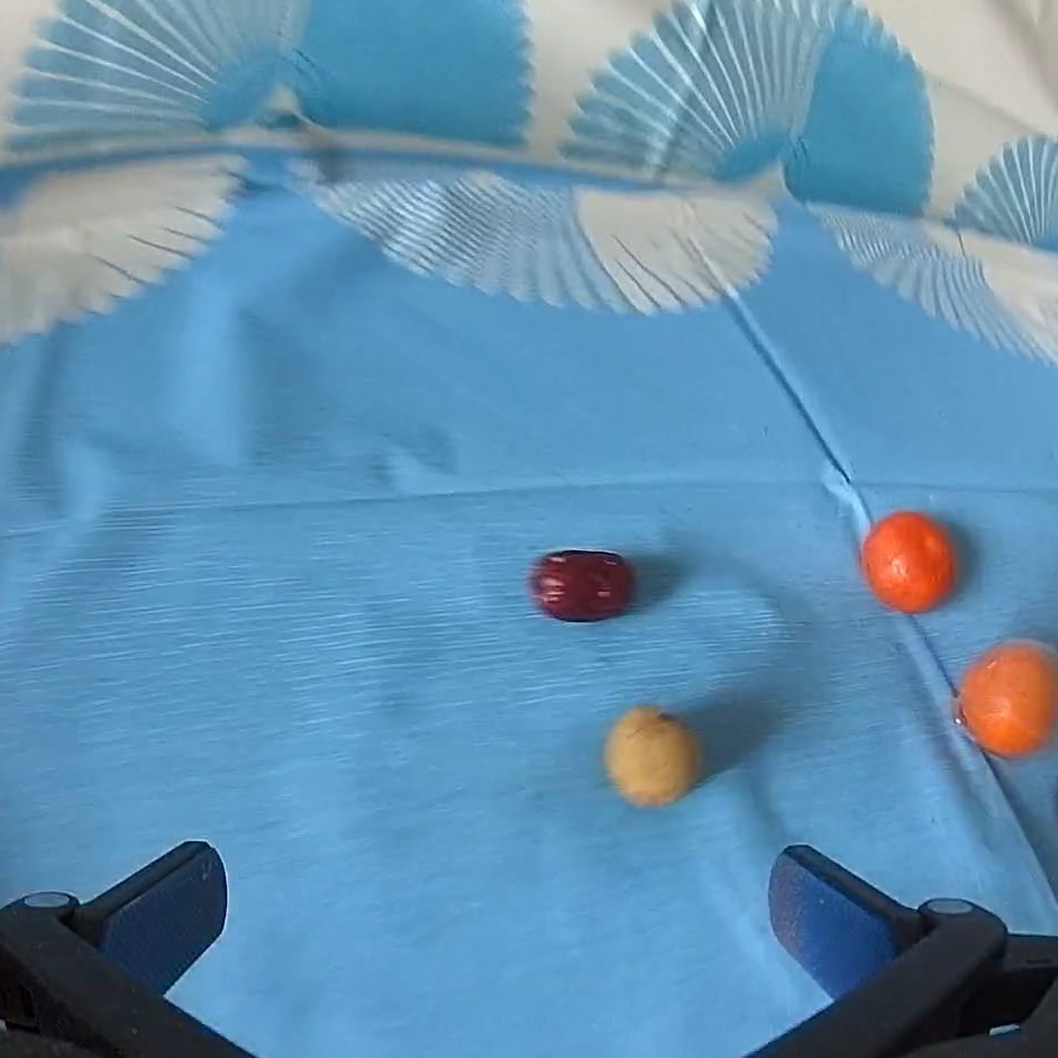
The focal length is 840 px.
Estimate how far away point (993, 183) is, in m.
0.472
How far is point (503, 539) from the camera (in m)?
0.270
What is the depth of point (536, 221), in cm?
38.7
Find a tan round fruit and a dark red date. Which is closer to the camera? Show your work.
Tan round fruit: pixel (650, 756), depth ≈ 21.5 cm
Dark red date: pixel (580, 584), depth ≈ 24.7 cm
Comparison: 21.5 < 24.7
Closer to the camera: tan round fruit
